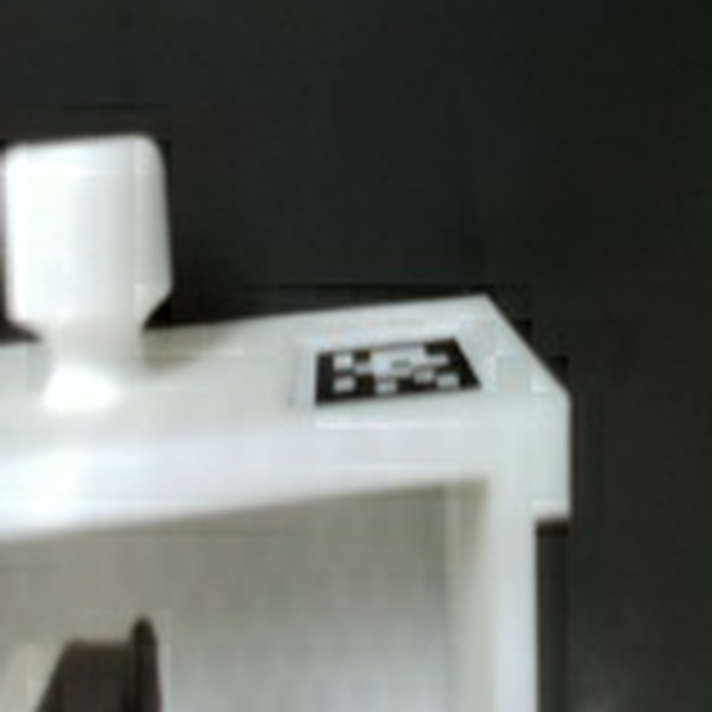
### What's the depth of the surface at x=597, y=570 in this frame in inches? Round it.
5 inches

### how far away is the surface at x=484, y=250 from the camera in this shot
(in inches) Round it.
5 inches

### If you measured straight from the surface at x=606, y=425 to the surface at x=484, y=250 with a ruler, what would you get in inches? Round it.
1 inch

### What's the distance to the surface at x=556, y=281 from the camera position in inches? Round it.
5 inches

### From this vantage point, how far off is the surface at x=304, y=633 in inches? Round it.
5 inches

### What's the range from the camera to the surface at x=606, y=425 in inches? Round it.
5 inches

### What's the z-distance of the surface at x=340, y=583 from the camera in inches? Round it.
5 inches

